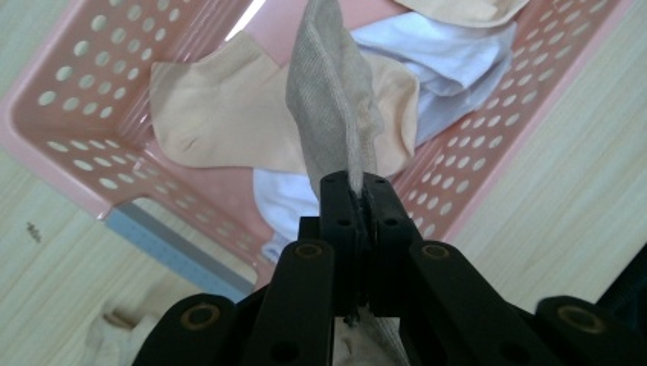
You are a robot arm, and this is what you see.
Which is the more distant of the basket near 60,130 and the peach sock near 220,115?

The peach sock, it's more distant.

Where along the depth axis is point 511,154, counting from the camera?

Around 16.7 centimeters.

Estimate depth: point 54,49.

Estimated at 14.9 centimeters.

